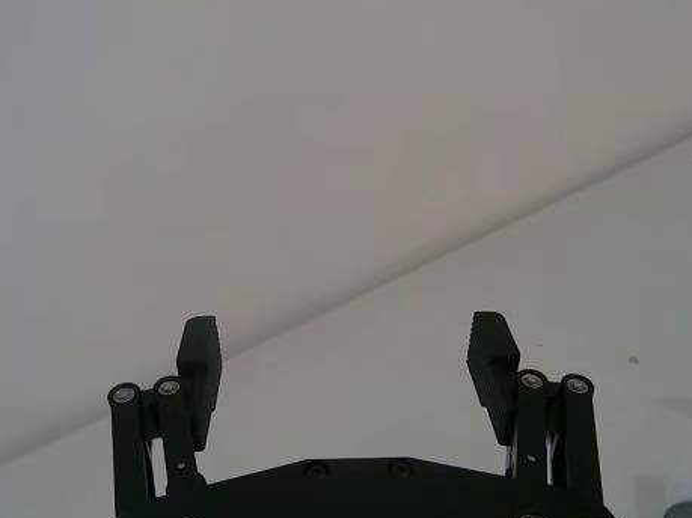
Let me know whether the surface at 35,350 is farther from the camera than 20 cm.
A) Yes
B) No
A)
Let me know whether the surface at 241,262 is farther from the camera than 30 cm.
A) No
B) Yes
B)
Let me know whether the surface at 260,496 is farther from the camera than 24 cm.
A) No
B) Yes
A)
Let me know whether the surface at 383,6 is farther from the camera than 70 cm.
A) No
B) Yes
A)
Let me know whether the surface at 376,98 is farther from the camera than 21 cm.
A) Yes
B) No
A)
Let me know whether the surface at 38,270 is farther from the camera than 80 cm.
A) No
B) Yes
A)
